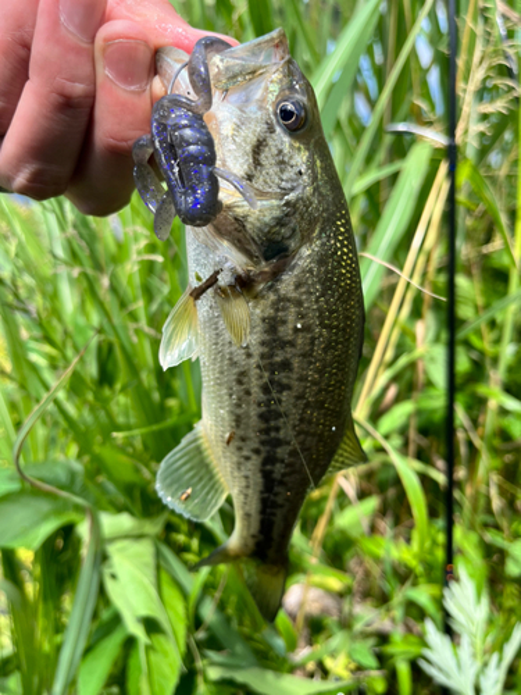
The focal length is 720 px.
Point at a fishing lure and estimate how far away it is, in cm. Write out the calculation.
Position in the image: (185, 152)
Edges: (166, 238), (200, 39)
Size in the image = √((200 − 166)² + (238 − 39)²) = 202 px
True size ≈ 5.5 cm
Distance from the camera = focal length × true size / size in the image = 720 × 5.5 / 202 = 19.6 cm
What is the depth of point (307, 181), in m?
0.231
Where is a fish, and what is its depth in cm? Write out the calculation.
Position in the image: (266, 313)
Edges: (261, 613), (270, 34)
Size in the image = √((270 − 261)² + (613 − 34)²) = 579 px
True size ≈ 18.9 cm
Distance from the camera = focal length × true size / size in the image = 720 × 18.9 / 579 = 23.5 cm
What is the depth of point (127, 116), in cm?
22.9
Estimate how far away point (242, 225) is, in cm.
22.6
